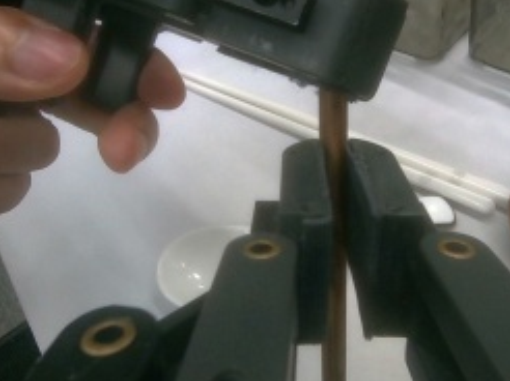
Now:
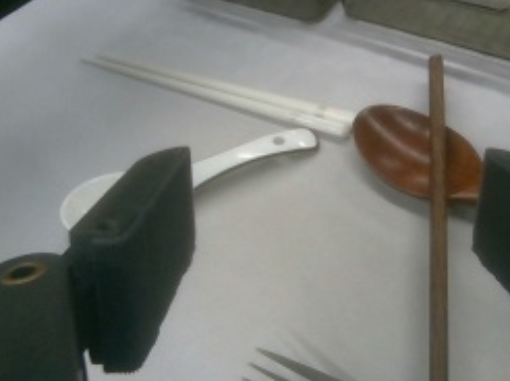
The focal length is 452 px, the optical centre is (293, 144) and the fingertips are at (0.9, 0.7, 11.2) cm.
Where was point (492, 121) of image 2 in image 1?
out of view
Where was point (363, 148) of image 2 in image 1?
out of view
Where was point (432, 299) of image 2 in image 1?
out of view
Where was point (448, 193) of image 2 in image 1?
out of view
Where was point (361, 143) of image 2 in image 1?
out of view
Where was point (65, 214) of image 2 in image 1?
[162, 275]
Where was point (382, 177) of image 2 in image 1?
out of view
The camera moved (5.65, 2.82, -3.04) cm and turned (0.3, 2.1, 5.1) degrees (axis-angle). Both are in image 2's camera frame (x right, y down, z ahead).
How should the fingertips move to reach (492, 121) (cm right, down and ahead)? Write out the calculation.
Same point in image 1: out of view, so can't triangulate
Estimated depth: about 22.3 cm
Right of the camera = (x - centre x) * depth / focal length = (492 - 293) * 22.3 / 452 = 9.8 cm
Down from the camera = (y - centre y) * depth / focal length = (121 - 144) * 22.3 / 452 = -1.1 cm
Offset = (right, down, depth) - fingertips = (9.8, -1.1, 22.3) - (0.9, 0.7, 11.2) = (8.9, -1.8, 11.1) cm
Between the fingers? no
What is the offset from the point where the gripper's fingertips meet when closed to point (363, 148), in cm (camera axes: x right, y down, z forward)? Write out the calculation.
Same point in image 1: out of view, so can't triangulate
Estimated depth: about 21.3 cm
Right of the camera = (x - centre x) * depth / focal length = (363 - 293) * 21.3 / 452 = 3.3 cm
Down from the camera = (y - centre y) * depth / focal length = (148 - 144) * 21.3 / 452 = 0.2 cm
Offset = (right, down, depth) - fingertips = (3.3, 0.2, 21.3) - (0.9, 0.7, 11.2) = (2.4, -0.5, 10.1) cm
Between the fingers? no
